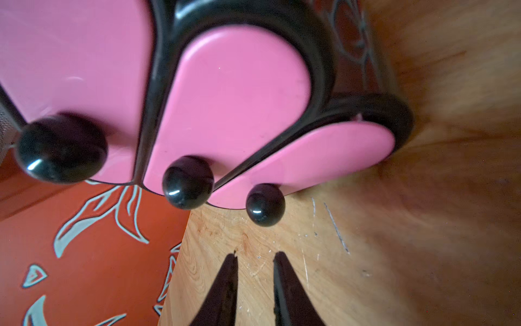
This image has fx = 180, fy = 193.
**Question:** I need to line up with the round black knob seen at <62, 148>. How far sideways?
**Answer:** left by 8.0 centimeters

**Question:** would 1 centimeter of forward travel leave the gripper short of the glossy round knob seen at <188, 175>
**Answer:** yes

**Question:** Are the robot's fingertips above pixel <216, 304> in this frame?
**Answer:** yes

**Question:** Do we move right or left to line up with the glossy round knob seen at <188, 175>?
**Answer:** left

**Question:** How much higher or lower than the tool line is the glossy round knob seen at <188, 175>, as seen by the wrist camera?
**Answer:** up by 3.7 centimeters

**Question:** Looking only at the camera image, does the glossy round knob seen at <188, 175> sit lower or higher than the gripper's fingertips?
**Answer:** higher

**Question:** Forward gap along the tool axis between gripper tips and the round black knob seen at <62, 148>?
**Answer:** 0.6 centimeters

